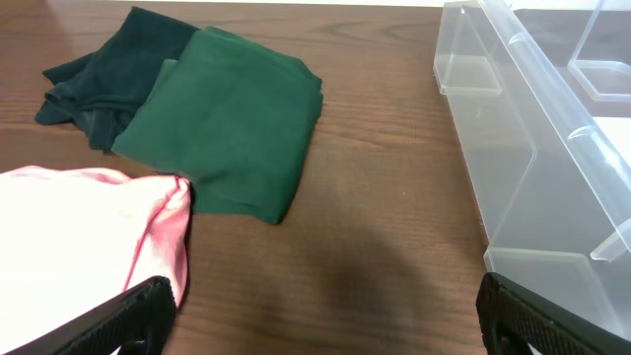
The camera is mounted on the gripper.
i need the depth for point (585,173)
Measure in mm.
Point (585,173) sits about 116 mm away.
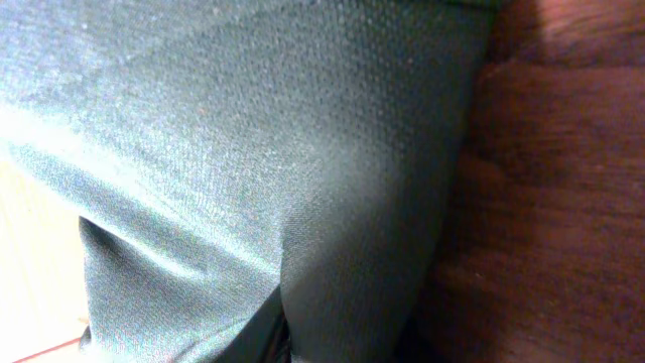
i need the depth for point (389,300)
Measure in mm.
Point (389,300) sits about 70 mm away.
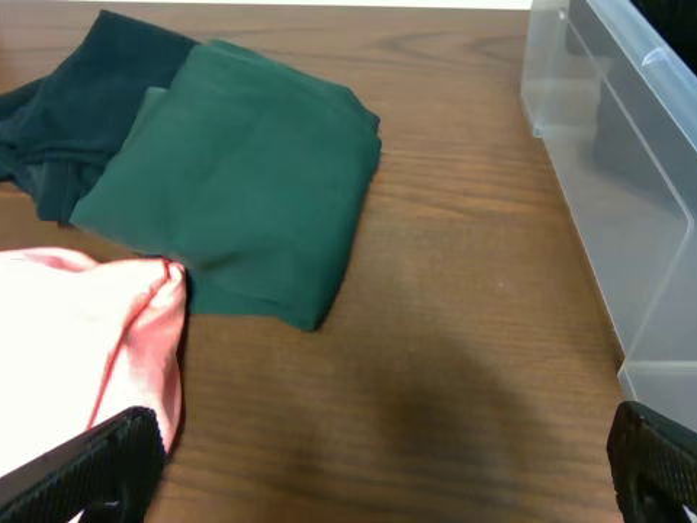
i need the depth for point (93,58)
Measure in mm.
Point (93,58) sits about 382 mm away.
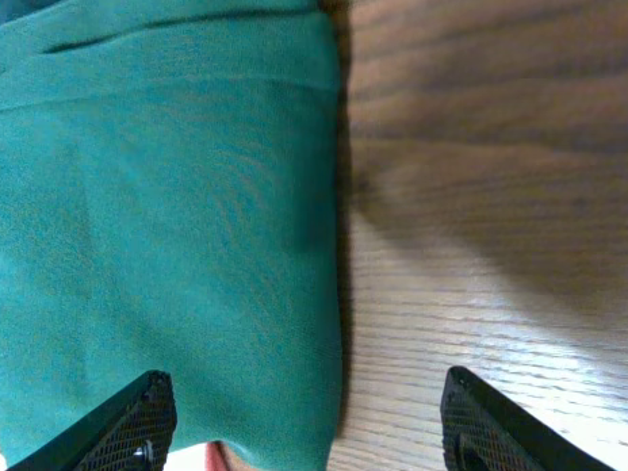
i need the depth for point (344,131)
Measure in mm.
Point (344,131) sits about 155 mm away.
